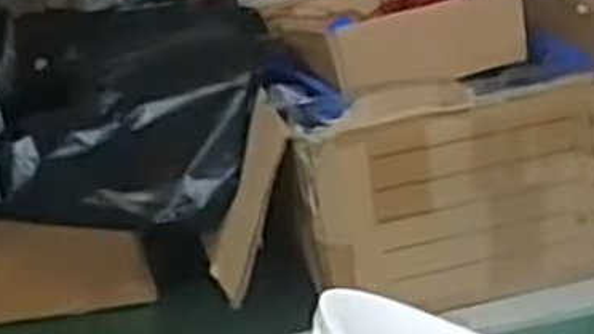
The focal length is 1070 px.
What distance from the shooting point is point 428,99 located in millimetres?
742

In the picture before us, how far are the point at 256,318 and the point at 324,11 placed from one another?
0.32 metres

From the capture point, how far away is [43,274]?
918 mm

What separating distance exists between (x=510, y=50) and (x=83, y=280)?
0.42 meters

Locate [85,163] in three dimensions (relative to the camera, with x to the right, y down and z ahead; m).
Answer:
(-0.151, -0.002, 0.774)

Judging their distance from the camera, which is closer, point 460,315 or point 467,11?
point 460,315

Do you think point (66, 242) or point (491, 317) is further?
point (66, 242)

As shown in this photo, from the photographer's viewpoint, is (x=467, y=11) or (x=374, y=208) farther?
(x=467, y=11)

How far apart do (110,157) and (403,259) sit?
9.02 inches

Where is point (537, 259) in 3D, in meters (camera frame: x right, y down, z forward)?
(0.186, 0.071, 0.812)

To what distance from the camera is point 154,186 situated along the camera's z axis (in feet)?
2.68

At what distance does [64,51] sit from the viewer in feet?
3.39

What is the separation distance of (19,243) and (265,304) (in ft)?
0.72

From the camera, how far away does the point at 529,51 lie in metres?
0.95

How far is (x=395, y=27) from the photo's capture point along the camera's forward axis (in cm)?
90.5

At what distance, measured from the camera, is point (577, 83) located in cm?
77.1

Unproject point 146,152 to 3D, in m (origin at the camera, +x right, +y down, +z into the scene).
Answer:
(-0.115, -0.011, 0.820)

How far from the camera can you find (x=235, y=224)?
0.81m

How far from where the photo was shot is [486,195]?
78.8 cm

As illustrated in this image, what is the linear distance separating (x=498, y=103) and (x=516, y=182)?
6.6cm

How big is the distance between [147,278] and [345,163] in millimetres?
248
